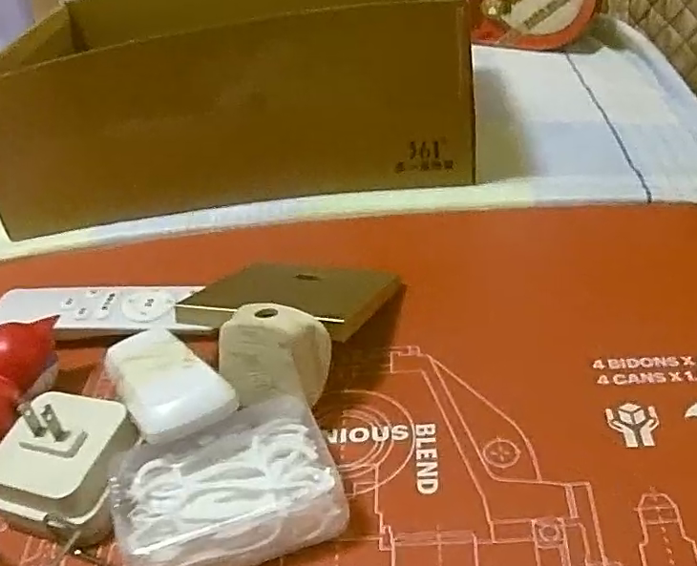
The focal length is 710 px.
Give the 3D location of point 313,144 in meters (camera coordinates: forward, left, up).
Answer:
(0.440, 0.022, 0.087)

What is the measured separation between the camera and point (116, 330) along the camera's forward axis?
363 millimetres

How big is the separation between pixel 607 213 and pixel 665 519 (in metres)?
0.227

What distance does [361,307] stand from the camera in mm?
324

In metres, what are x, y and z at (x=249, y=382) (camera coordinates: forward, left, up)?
(0.296, 0.041, -0.041)

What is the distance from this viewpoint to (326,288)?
34.8 cm

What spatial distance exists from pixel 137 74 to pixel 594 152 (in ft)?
1.015

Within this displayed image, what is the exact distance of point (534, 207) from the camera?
1.425ft

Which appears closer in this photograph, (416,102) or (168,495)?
(168,495)

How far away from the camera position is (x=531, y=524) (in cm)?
24.8

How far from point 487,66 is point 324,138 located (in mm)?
273

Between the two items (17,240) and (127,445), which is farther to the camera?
(17,240)

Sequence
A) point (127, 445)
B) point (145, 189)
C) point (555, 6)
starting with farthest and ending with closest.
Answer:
point (555, 6) > point (145, 189) > point (127, 445)

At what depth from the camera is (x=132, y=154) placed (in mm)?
444

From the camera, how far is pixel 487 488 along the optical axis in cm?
26.4

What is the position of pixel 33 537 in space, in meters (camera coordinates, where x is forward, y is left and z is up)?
(0.269, 0.136, -0.102)

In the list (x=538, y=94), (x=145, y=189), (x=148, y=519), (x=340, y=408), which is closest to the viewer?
(x=148, y=519)

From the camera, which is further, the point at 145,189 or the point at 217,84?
the point at 145,189

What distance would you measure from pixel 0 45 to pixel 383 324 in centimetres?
165.1

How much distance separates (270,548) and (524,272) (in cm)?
21.1

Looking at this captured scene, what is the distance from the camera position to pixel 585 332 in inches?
13.11

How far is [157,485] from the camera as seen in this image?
254mm

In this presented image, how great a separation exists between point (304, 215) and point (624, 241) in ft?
0.640
